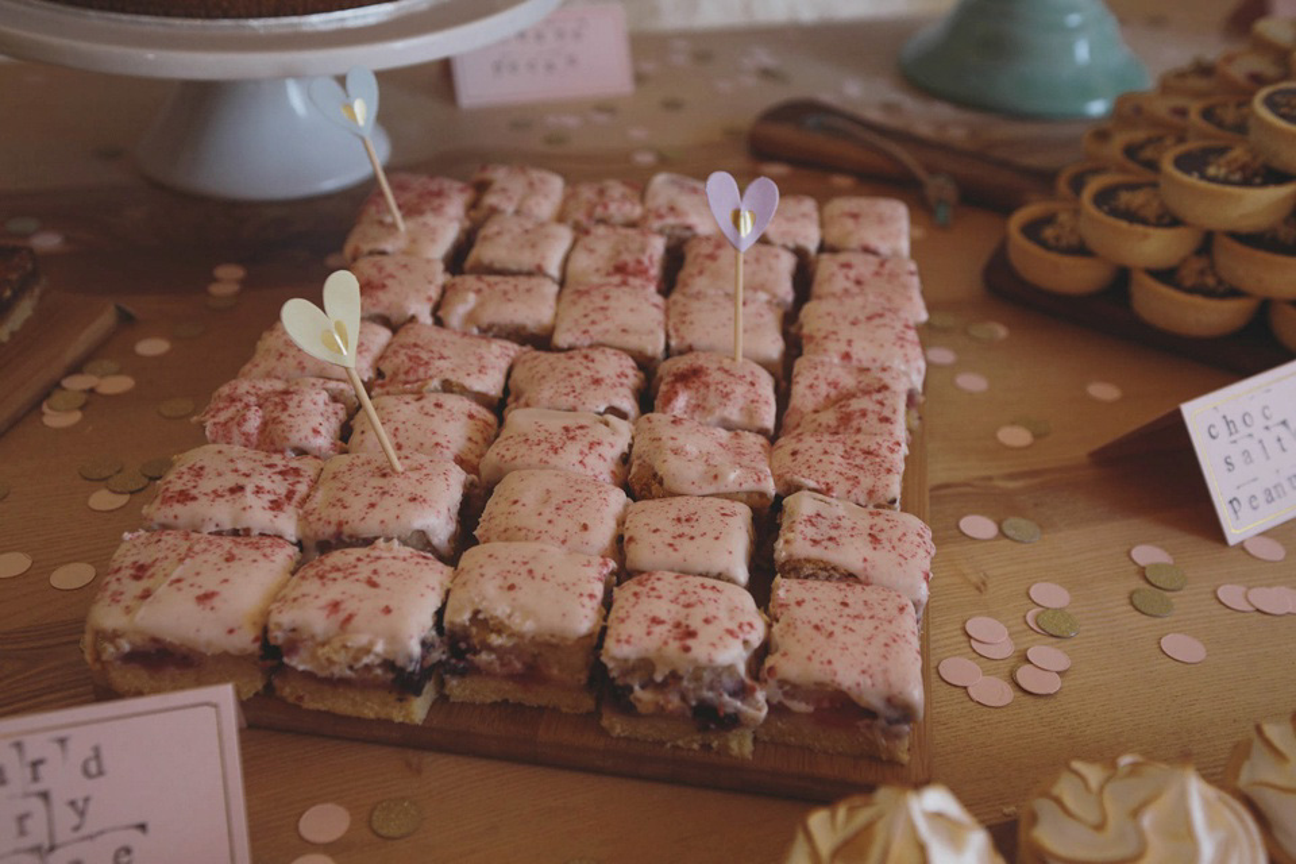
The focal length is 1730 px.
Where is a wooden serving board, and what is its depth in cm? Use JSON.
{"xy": [632, 755], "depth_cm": 51.8}
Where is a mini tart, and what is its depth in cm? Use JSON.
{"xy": [1187, 303], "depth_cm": 68.6}
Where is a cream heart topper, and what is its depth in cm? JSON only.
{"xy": [327, 321], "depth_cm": 54.1}
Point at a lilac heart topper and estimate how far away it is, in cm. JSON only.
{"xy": [741, 208], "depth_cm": 58.9}
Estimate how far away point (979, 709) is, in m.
0.55
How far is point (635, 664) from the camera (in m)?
0.51
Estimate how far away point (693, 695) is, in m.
0.51
